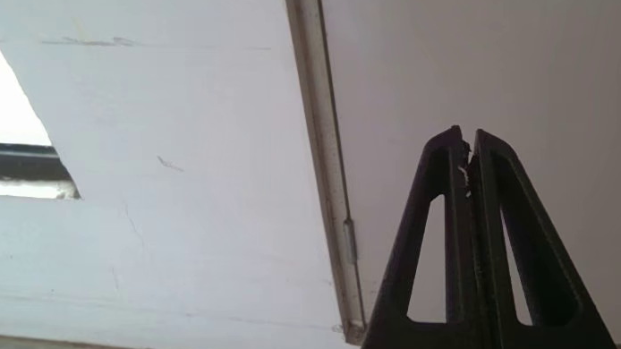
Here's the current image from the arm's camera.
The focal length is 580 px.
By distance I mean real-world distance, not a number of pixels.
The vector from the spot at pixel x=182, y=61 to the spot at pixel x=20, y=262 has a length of 63.2 centimeters.
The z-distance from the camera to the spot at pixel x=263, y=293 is 109.0 centimeters.
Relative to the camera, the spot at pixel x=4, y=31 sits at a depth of 82.0 centimeters.
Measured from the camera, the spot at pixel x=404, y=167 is 85.0 centimeters away.
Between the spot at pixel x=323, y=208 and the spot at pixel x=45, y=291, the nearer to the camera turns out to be the spot at pixel x=323, y=208.
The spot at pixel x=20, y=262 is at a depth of 119.3 centimeters.
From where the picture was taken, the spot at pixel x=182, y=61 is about 78.4 centimeters away.
